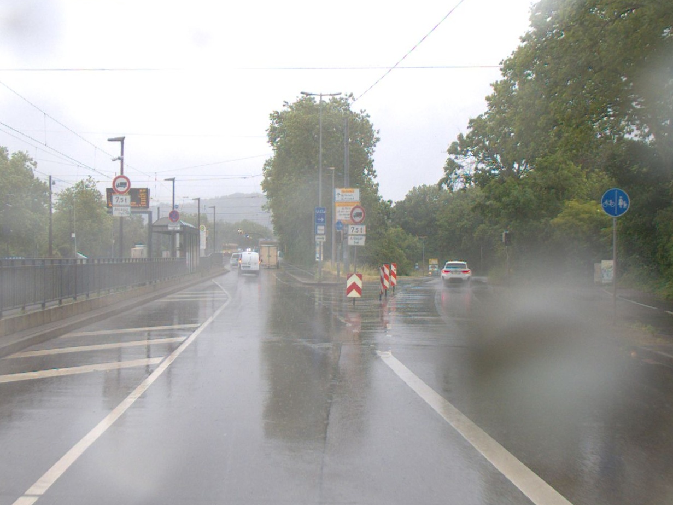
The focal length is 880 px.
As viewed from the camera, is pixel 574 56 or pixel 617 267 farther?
pixel 617 267

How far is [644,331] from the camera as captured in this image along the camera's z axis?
17893 mm

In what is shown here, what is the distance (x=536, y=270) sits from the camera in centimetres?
5610

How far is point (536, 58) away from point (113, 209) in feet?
45.6

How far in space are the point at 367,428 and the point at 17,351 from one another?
675 inches

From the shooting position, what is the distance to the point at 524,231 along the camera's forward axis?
5636 cm

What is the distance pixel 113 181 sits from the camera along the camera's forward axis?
91.9 feet

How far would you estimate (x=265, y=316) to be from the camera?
95.9 feet

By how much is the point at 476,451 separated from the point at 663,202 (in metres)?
33.7

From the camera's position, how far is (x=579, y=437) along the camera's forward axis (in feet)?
26.2

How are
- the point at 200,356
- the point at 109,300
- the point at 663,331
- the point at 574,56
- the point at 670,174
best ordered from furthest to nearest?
the point at 670,174 → the point at 200,356 → the point at 574,56 → the point at 109,300 → the point at 663,331

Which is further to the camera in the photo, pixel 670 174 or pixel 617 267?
pixel 617 267

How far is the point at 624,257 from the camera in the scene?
49324mm

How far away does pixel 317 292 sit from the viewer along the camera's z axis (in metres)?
29.4

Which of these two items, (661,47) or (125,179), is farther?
(125,179)

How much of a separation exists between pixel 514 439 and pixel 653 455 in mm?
1107

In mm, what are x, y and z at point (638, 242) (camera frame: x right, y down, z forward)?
(15397, -502, 45947)

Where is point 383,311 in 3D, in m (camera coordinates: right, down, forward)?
(1.77, 2.14, 33.78)

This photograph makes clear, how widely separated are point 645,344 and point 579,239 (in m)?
39.4

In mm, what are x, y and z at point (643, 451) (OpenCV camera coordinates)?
(2523, 1560, 7414)

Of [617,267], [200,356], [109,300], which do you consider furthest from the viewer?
[617,267]

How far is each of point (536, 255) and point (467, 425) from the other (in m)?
49.7

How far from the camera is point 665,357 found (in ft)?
47.5
